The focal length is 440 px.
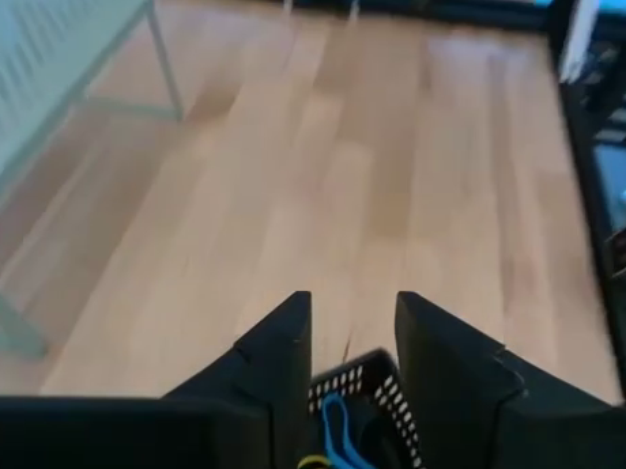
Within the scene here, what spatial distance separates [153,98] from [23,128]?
277 millimetres

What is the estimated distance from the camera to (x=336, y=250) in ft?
1.449

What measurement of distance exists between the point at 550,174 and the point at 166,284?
443mm

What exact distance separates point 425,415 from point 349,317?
0.318 meters

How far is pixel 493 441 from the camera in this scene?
60mm

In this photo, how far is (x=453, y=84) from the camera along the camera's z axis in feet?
1.989

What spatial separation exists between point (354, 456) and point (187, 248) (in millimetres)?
249

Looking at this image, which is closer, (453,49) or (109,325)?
(109,325)

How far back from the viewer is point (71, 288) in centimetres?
40.7

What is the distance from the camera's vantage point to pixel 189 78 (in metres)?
0.594

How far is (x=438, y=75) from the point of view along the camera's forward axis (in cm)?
61.8

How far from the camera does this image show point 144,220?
45.5 cm

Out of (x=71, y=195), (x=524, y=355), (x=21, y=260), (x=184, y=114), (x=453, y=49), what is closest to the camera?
(x=524, y=355)

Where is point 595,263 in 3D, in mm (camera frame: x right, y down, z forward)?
(287, 29, 445)

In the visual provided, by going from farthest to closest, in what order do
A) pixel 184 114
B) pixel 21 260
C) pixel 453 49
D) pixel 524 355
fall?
pixel 453 49 → pixel 184 114 → pixel 21 260 → pixel 524 355

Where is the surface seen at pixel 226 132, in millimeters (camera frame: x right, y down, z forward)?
(-105, -124, 536)

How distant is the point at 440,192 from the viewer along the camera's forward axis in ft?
1.612

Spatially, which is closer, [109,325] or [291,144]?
[109,325]

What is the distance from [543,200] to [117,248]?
1.501 ft

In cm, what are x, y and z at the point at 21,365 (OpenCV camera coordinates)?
(-24.4, 10.9, 36.4)

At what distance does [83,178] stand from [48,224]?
6.7cm

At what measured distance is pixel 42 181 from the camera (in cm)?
48.0

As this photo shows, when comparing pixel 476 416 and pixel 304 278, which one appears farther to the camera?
pixel 304 278
